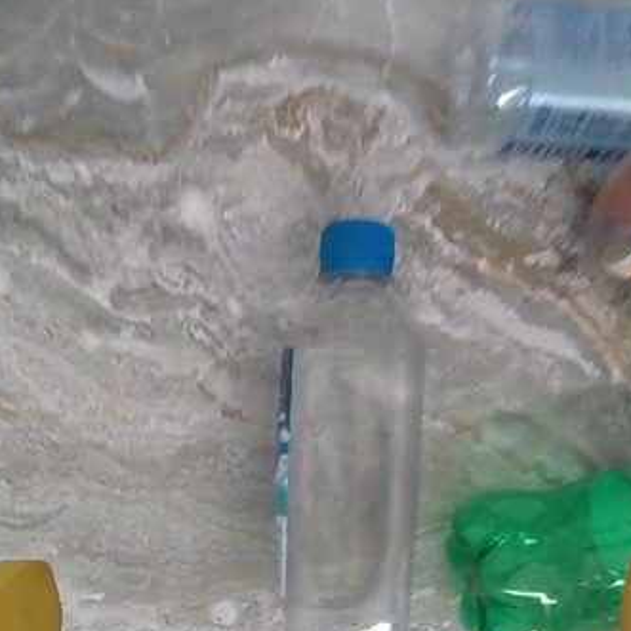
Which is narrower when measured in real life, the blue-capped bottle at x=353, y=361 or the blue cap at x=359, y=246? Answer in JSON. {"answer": "blue cap"}
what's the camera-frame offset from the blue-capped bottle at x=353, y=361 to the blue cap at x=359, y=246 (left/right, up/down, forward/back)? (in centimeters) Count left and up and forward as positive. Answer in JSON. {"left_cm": -0.3, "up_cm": 4.4, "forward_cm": 2.4}
